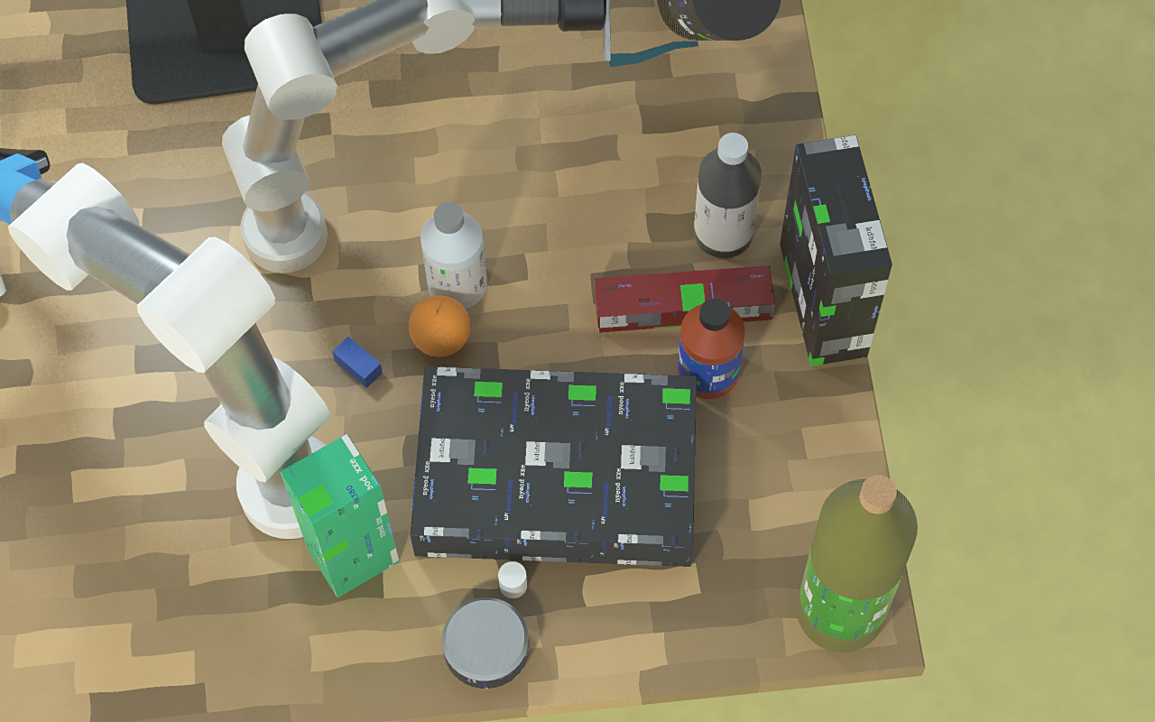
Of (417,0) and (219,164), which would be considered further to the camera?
(219,164)

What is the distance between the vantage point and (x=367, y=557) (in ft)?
6.612

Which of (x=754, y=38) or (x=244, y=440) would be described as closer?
(x=244, y=440)

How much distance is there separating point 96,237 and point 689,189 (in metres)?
0.702

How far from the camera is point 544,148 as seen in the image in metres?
2.287

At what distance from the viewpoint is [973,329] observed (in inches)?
127.37

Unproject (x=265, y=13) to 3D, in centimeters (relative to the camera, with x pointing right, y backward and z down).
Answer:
(-35.8, -235.8, -39.8)

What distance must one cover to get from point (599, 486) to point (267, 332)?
412 mm

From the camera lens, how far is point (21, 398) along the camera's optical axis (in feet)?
7.079

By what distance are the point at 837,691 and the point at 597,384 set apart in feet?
3.472

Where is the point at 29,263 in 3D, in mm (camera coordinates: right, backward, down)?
(-595, -2228, -105)

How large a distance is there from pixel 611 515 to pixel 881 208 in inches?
56.61

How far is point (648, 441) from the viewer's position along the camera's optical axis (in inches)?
81.30

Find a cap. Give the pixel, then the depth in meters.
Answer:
[512,579], 2.031 meters

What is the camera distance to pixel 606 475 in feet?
6.724

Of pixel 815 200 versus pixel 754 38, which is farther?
pixel 754 38

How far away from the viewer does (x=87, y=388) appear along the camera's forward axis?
216.2cm

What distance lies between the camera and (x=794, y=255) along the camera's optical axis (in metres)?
2.154
